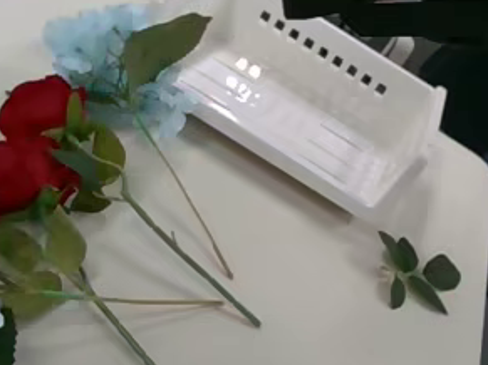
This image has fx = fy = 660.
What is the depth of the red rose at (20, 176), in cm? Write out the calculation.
Real span ≈ 5.6 cm
Edges: (12, 142), (28, 207)
Apparent span = √((28 - 12)² + (207 - 142)²) = 67 px
Depth = focal length × real span / apparent span = 660 × 5.6 / 67 = 55.2 cm
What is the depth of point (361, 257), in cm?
75.0
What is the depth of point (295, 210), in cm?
76.1
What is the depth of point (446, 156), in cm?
107.6
